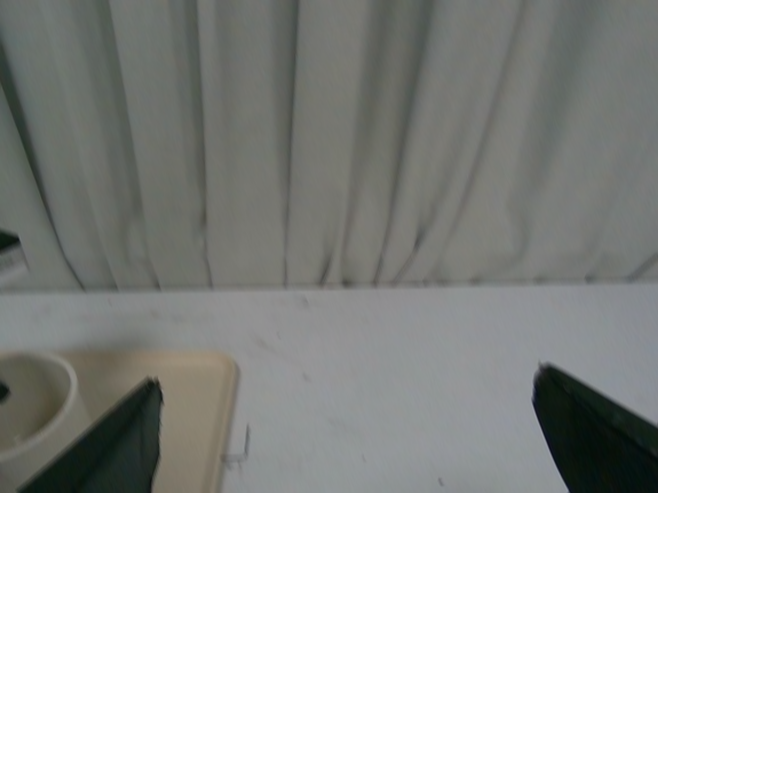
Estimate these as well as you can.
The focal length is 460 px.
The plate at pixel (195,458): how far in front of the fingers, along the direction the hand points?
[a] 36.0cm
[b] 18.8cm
b
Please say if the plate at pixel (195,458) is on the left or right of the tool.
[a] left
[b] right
a
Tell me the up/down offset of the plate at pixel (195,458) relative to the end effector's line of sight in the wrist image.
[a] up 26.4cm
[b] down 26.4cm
b
